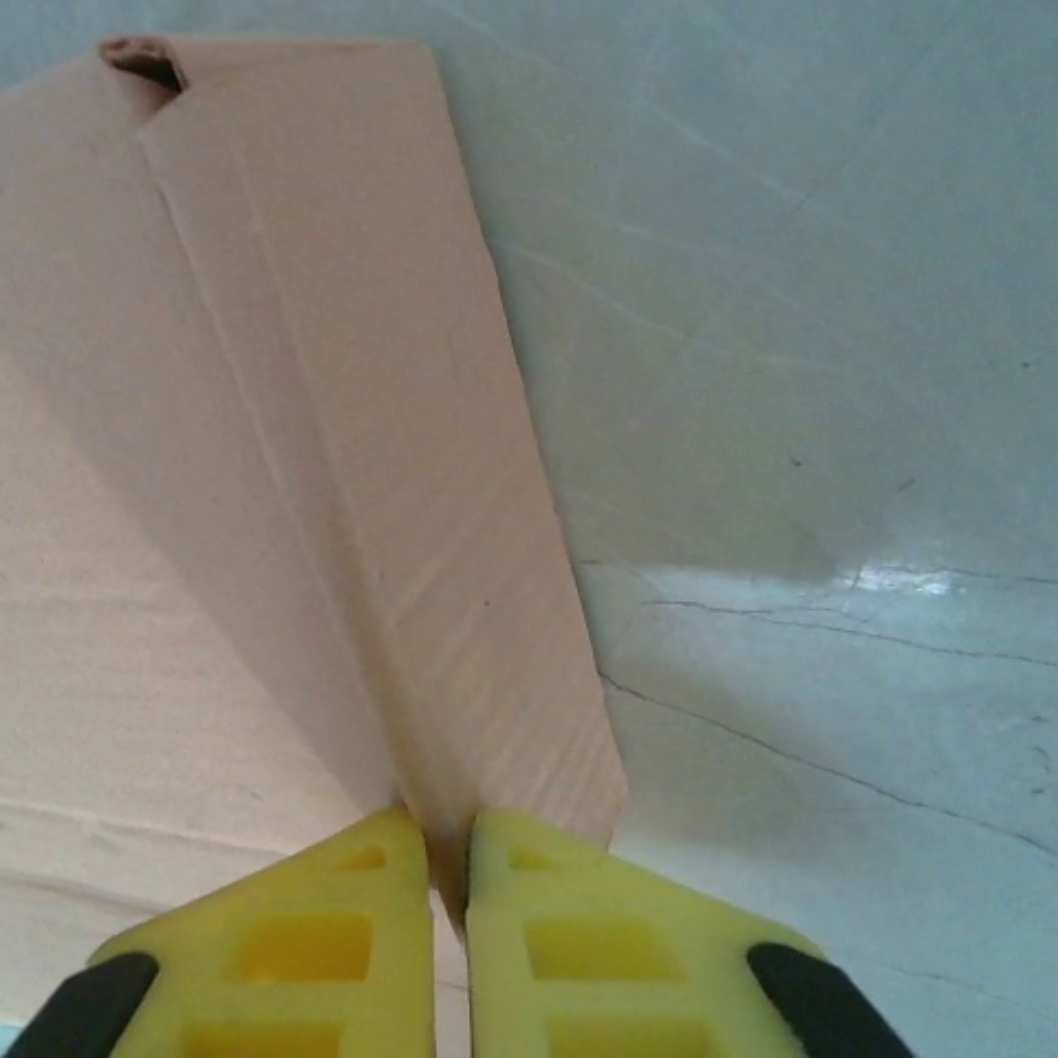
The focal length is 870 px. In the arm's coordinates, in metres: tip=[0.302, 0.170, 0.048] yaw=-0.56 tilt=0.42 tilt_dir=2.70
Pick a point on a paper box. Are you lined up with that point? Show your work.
Paper box: pixel (71, 508)
Going straight down, the gripper lands at: (555, 657)
Offset right in the picture ≈ -0.044 m
Offset up in the picture ≈ 0.033 m
Picture right, in the arm's axes = (cos(yaw), sin(yaw)) = (cos(-0.56), sin(-0.56)) = (0.847, -0.531)
Picture up, in the arm's axes = (-sin(yaw), cos(yaw)) = (0.531, 0.847)
Move = offset right × picture right + offset up × picture up = -0.044 × (0.847, -0.531) + 0.033 × (0.531, 0.847) = (-0.020, 0.051) m
Target = tip + move = (0.302, 0.170) + (-0.020, 0.051) = (0.282, 0.221) m
Distance to move = √((-0.020)² + 0.051²) = 0.055 m
Lined up (within 0.02 m)? 0.055 ≥ 0.02, so no
